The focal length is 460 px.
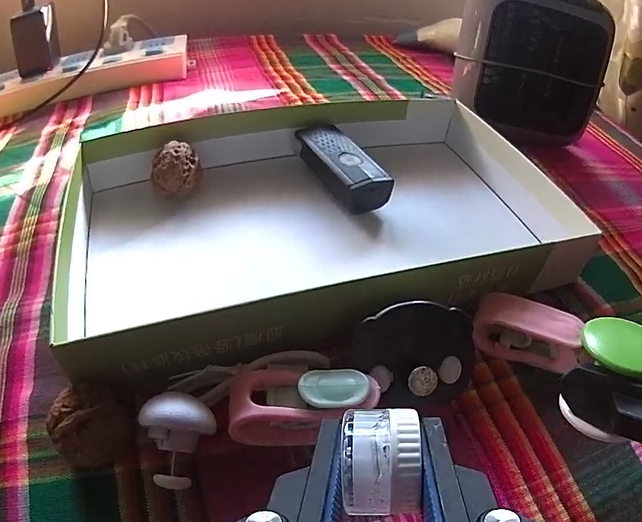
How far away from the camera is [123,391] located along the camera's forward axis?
152 millimetres

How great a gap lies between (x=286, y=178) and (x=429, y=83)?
0.770 feet

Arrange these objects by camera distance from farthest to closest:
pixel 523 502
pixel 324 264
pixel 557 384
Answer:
pixel 324 264 → pixel 557 384 → pixel 523 502

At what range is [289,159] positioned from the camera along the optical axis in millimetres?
278

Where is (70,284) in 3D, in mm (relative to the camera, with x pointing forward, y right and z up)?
(169, -103, -7)

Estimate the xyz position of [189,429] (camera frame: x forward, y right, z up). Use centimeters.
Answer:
(13.0, -4.1, -5.0)

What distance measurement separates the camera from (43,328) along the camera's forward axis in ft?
0.584

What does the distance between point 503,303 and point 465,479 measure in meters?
0.105

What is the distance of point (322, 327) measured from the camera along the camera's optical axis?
6.57 inches

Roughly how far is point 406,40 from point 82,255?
45.4 cm

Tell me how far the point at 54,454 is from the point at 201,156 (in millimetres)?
179

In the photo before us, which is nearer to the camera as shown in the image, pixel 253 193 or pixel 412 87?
pixel 253 193

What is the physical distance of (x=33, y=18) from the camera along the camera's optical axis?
1.060 feet

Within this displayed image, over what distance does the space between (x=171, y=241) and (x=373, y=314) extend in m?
0.109

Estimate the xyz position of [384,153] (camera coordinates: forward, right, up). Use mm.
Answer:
(292, 40, 70)

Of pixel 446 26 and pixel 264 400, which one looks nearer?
pixel 264 400

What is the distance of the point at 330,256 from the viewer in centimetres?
21.8

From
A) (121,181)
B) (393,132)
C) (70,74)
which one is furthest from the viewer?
(70,74)

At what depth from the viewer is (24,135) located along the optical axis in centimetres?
31.7

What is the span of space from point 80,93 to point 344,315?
355 millimetres

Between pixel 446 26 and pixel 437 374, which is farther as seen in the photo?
pixel 446 26

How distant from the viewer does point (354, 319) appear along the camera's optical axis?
170 mm

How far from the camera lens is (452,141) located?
0.302 meters
